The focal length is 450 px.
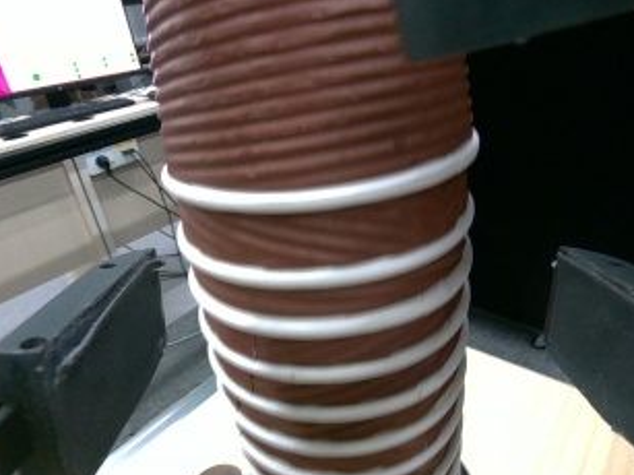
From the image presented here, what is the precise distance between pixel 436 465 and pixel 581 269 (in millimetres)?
85

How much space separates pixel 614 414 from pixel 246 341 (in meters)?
0.070

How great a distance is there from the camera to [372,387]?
0.103 m

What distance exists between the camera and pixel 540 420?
1.195 ft

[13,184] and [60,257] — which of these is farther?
[60,257]

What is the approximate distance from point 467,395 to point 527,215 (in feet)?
1.761

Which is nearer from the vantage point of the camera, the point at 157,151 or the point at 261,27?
the point at 261,27

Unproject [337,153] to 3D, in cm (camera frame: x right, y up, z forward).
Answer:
(0.4, 1.5, 7.9)

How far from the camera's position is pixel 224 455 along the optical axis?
378 millimetres

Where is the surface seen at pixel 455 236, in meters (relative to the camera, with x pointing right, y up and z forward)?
(0.033, 0.000, 0.108)

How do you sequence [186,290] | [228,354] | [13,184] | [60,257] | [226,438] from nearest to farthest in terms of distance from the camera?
[228,354]
[226,438]
[13,184]
[60,257]
[186,290]

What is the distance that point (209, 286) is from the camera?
0.315ft

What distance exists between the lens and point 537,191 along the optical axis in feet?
2.637

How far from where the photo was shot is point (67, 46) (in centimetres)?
152.0

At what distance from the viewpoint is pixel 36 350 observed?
59 mm

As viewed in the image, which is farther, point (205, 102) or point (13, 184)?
point (13, 184)

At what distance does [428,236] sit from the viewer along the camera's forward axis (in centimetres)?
10.3

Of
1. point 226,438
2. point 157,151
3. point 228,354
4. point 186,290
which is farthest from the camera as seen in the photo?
point 186,290

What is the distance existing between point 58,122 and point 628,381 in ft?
5.318

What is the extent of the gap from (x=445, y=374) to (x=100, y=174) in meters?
1.468

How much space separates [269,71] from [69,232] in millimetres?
1510

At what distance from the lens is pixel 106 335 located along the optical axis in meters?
0.073

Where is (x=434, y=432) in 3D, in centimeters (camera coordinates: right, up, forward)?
(3.5, -5.8, 13.2)
